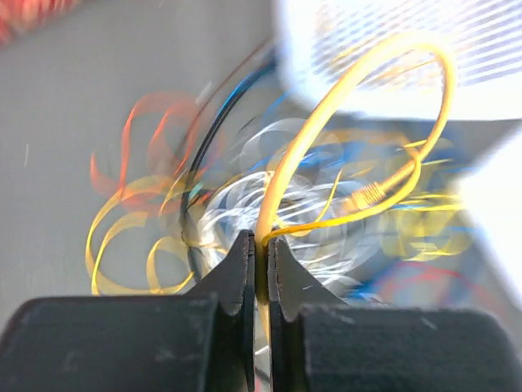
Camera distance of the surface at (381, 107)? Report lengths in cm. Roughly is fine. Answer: about 26 centimetres
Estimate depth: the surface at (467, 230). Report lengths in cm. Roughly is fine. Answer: about 40 centimetres
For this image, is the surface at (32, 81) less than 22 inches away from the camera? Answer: yep
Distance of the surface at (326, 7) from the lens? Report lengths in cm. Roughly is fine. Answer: about 35 centimetres
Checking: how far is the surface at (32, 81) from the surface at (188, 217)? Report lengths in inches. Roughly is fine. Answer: about 7 inches
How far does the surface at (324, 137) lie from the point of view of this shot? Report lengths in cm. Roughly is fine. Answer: about 36 centimetres
